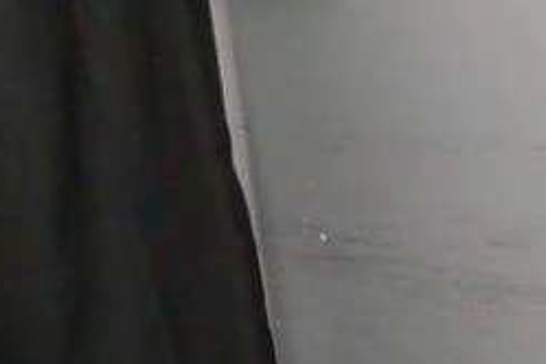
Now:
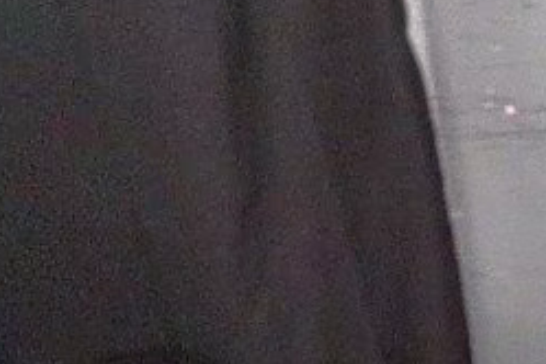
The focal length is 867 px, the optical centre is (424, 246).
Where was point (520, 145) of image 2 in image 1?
[332, 268]
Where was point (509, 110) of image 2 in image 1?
[323, 237]
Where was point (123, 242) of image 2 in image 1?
out of view
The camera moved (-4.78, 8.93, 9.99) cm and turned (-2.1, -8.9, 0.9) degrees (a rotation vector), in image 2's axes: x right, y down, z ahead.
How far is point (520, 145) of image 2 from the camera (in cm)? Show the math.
In image 1: (332, 268)
Lens distortion: small
With the camera's turn undone = (332, 268) rotated by (2.1, 8.9, -0.9) degrees = (467, 237)
Disparity in y = 237 - 145 = 92 px
Pixels from centre = 237 - 246 = -9 px
Depth = (focal length · move down - pixels from centre · move ahead) / disparity = (867 · 8.93 - (-9) · 9.99) / 92 = (7742.31 - (-89.91)) / 92 = 7832.22 / 92 = 85.1 cm
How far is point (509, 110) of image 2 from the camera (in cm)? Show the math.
In image 1: (323, 237)
Lens distortion: small
With the camera's turn undone = (323, 237) rotated by (2.1, 8.9, -0.9) degrees = (458, 206)
Disparity in y = 206 - 110 = 96 px
Pixels from centre = 206 - 246 = -40 px
Depth = (focal length · move down - pixels from centre · move ahead) / disparity = (867 · 8.93 - (-40) · 9.99) / 96 = (7742.31 - (-399.6)) / 96 = 8141.91 / 96 = 84.8 cm
